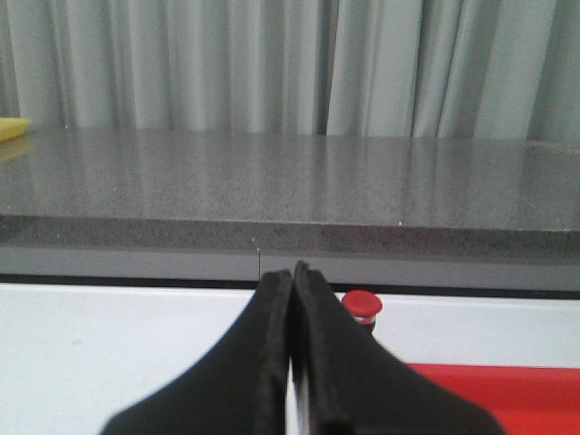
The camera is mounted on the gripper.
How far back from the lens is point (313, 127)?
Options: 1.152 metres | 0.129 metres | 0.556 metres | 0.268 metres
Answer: 1.152 metres
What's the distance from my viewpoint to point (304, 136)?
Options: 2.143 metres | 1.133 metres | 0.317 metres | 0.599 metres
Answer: 1.133 metres
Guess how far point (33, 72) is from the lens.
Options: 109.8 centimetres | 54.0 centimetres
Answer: 109.8 centimetres
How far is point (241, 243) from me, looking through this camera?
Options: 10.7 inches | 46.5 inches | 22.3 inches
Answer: 22.3 inches
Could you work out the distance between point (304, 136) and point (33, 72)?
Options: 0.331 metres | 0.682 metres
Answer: 0.682 metres
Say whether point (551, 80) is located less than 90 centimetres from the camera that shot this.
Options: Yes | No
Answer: No
